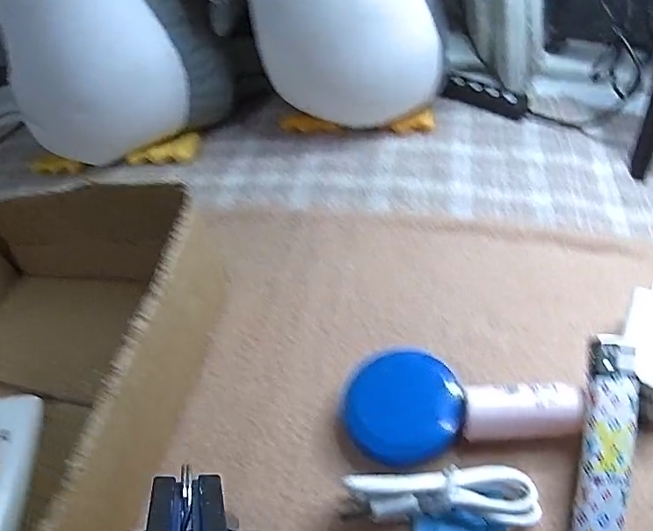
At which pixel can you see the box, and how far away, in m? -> (156,319), 0.20m
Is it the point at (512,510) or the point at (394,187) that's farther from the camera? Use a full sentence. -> Of the point at (512,510) and the point at (394,187), the more remote from the camera is the point at (394,187).
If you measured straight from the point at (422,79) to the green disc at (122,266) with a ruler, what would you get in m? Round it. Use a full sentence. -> I can't see the green disc here.
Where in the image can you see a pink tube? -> (522,409)
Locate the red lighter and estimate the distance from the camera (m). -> I don't see a red lighter.
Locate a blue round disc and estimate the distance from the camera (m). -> (403,409), 0.21m
